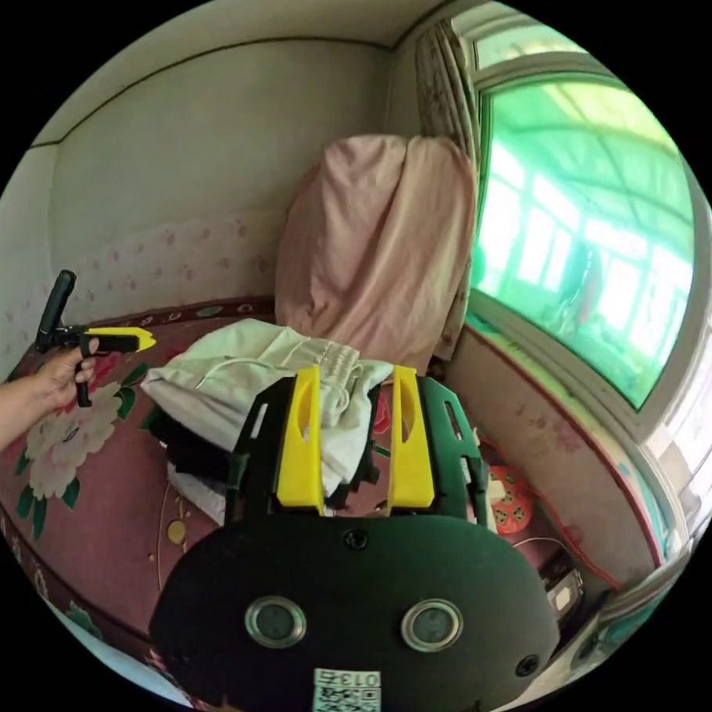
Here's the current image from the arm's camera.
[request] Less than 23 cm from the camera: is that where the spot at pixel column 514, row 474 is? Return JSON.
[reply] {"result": false}
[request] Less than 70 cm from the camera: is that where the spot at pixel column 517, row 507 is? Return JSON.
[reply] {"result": true}
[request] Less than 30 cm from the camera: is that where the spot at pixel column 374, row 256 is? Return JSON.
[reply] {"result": false}
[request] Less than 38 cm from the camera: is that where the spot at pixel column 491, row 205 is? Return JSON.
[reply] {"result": false}
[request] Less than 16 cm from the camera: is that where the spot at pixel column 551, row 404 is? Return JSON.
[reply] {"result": false}
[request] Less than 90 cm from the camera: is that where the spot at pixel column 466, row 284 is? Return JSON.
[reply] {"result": true}
